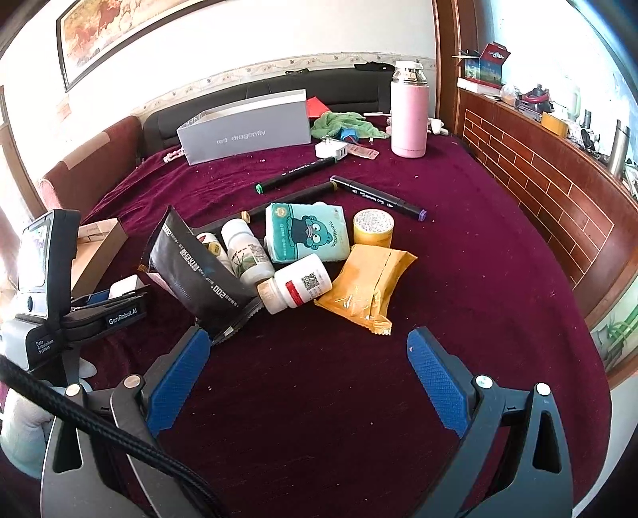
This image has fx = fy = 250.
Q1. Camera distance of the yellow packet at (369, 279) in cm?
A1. Roughly 19.1 cm

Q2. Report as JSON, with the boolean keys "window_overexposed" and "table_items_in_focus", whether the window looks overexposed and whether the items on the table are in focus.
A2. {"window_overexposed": true, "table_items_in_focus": true}

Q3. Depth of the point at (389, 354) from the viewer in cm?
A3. Roughly 17.0 cm

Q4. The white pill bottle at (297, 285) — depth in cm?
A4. Roughly 19.1 cm

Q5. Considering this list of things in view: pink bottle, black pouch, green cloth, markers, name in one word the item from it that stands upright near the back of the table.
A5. Bottle

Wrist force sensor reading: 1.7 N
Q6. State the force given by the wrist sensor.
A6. 1.7 N

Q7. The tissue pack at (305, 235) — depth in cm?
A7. Roughly 21.9 cm

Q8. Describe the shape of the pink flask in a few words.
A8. Tall upright cylinder

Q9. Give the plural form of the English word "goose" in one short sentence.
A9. The plural of "goose" is "geese".

